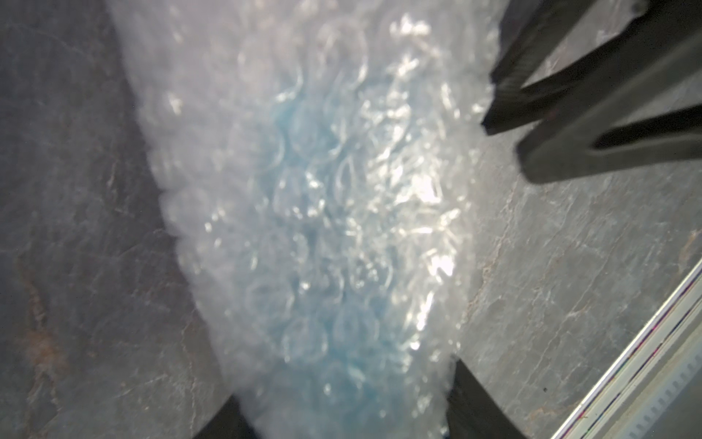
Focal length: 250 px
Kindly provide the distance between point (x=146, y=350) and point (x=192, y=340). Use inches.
0.7 in.
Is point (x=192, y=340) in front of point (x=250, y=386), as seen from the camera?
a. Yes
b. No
b.
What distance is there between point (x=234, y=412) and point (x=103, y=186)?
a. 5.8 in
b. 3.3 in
b.
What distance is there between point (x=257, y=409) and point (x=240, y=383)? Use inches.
0.3 in.
